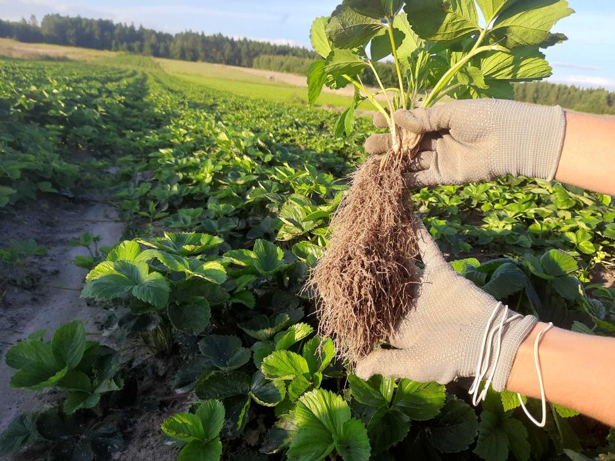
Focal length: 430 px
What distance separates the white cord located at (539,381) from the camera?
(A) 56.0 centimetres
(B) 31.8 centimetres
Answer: (B) 31.8 centimetres
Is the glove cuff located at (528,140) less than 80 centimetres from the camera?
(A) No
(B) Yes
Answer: (B) Yes
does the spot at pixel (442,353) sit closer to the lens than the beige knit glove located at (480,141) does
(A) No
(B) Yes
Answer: (B) Yes
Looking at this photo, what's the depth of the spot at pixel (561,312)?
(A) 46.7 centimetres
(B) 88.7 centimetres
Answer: (A) 46.7 centimetres
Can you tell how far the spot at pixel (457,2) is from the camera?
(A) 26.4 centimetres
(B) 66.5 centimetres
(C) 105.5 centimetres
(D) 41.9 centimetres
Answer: (D) 41.9 centimetres
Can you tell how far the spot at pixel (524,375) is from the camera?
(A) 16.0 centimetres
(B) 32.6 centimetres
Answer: (B) 32.6 centimetres
